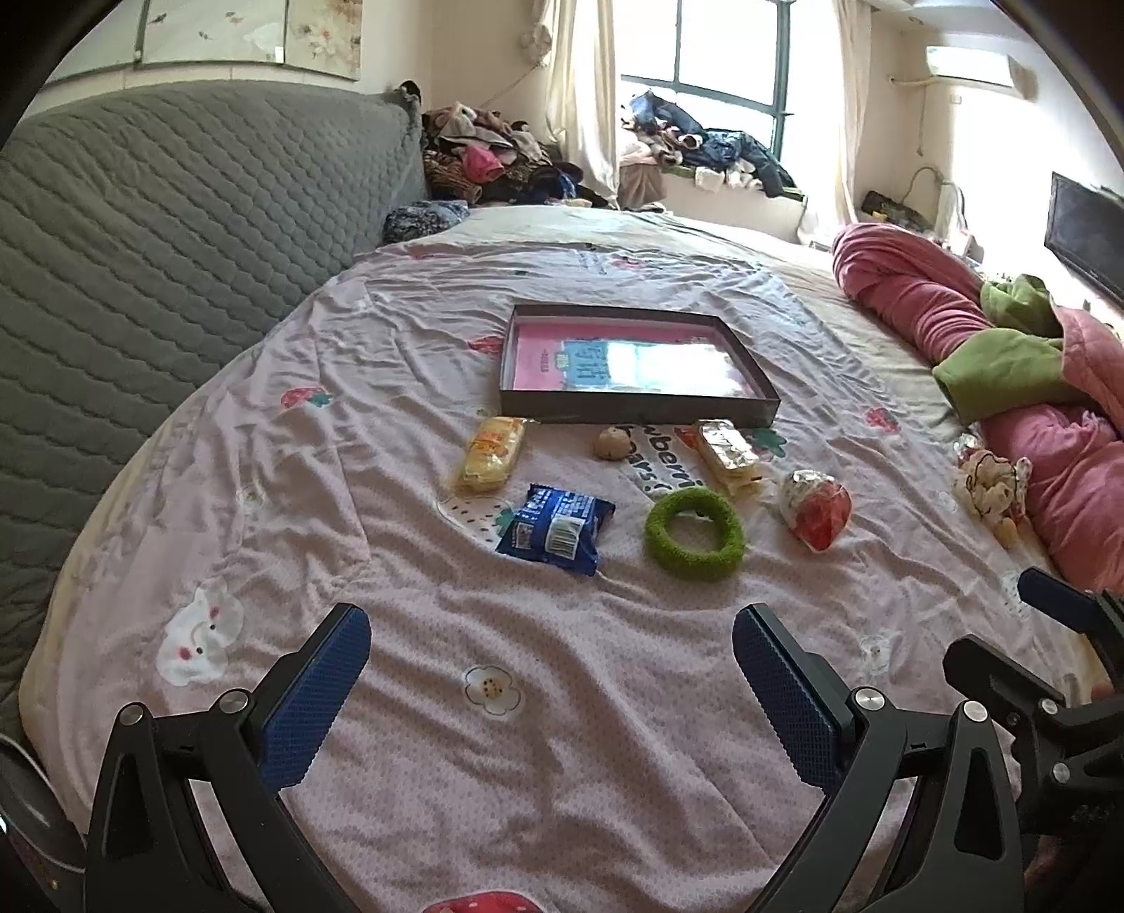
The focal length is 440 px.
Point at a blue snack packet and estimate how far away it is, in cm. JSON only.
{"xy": [556, 527], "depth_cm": 29.9}
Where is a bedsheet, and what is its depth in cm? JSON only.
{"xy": [563, 739], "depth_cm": 20.3}
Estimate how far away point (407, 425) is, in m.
0.413
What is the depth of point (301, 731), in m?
0.066
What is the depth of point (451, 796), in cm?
17.8
